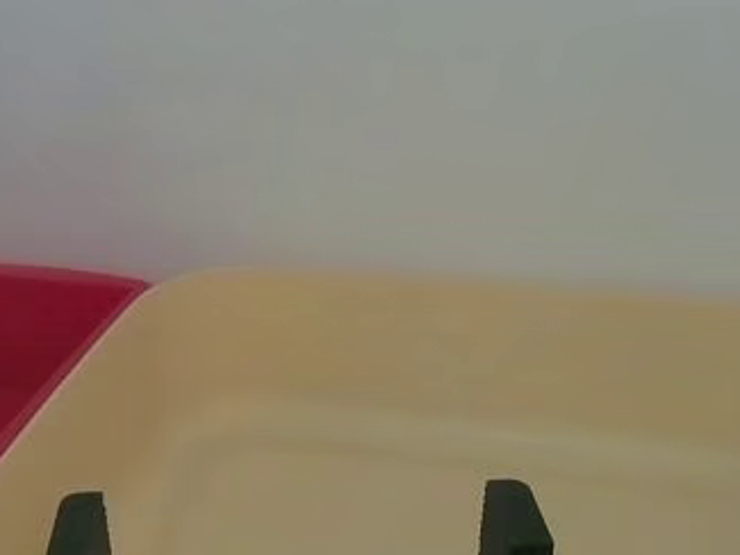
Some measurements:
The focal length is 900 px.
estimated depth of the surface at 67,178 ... 44 centimeters
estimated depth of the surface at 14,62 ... 42 centimeters
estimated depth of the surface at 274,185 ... 43 centimeters
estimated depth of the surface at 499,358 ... 43 centimeters
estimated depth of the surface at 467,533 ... 38 centimeters
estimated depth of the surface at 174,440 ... 41 centimeters
